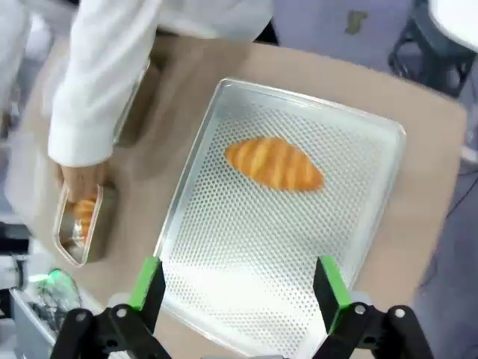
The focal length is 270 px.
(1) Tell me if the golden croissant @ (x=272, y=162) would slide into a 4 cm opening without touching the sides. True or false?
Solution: False
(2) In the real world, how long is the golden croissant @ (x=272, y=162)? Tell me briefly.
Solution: 14.0 cm end to end.
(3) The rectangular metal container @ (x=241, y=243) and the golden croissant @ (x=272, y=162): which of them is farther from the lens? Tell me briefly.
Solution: The rectangular metal container is further away.
